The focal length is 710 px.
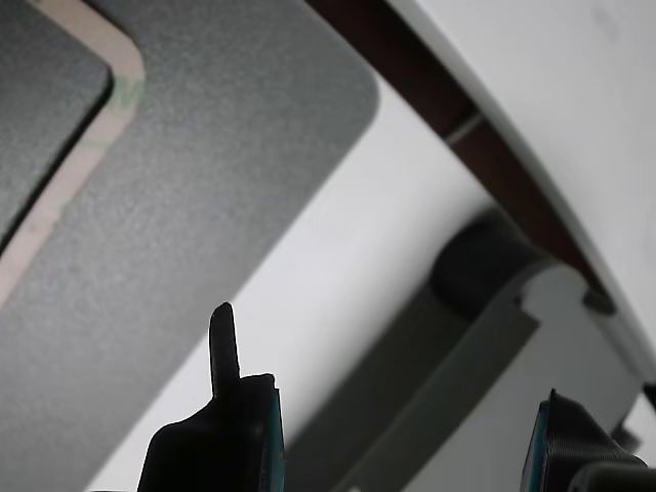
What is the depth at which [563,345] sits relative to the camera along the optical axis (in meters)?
0.33

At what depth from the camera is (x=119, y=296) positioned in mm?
261

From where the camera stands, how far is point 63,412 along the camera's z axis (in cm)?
26.7

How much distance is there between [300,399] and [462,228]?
0.11 metres

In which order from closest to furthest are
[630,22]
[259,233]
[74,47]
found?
[74,47] < [259,233] < [630,22]

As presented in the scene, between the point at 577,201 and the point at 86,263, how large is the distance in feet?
0.99

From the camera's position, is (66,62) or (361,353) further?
(361,353)

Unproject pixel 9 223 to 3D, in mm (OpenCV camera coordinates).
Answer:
(-119, -14, 228)

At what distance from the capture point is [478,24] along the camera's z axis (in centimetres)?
33.5

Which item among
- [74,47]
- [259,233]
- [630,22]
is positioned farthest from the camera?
[630,22]

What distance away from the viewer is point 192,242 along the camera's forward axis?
10.55 inches

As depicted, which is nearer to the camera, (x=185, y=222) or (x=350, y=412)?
(x=185, y=222)

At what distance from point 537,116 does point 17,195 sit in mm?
278

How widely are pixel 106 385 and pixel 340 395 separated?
12.0cm

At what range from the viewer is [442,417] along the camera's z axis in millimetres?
295

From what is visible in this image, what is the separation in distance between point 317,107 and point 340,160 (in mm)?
26

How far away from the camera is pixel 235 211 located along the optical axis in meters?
0.27

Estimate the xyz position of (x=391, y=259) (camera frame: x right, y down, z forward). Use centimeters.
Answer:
(2.3, -0.1, 32.4)

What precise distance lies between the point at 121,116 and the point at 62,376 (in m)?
0.11

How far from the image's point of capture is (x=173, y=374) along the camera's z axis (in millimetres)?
289

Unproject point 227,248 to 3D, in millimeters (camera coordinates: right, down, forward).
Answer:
(-44, -5, 277)

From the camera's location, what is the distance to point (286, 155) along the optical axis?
27.4cm
